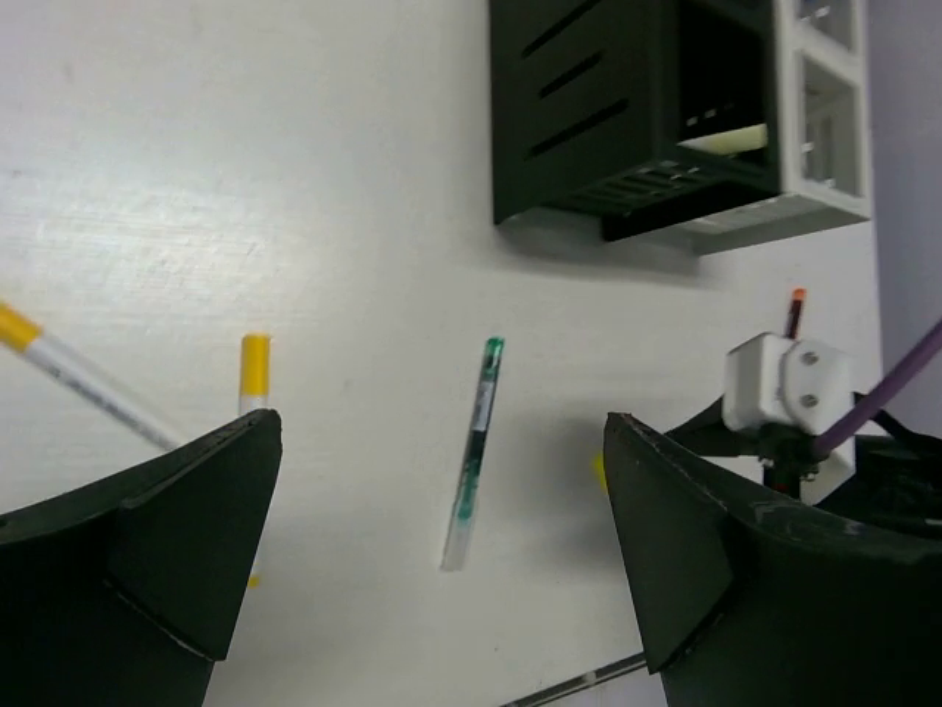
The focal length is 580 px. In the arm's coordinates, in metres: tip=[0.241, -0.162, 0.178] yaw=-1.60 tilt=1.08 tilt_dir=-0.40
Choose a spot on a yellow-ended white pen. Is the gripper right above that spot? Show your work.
Yellow-ended white pen: pixel (27, 342)
Where the gripper would land: (260, 413)
Offset right in the image ≈ -0.098 m
Offset up in the image ≈ 0.030 m
Image right, in the arm's axes = (cos(yaw), sin(yaw)) = (cos(-1.60), sin(-1.60)) = (-0.029, -1.000)
Image up, in the arm's axes = (-sin(yaw), cos(yaw)) = (1.000, -0.029)
Move = offset right × image right + offset up × image up = -0.098 × (-0.029, -1.000) + 0.030 × (1.000, -0.029) = (0.033, 0.097) m
Target = tip + move = (0.241, -0.162) + (0.033, 0.097) = (0.274, -0.065) m
Length of the move = √(0.033² + 0.097²) = 0.102 m
Lined up (within 0.02 m)? 0.102 ≥ 0.02, so no
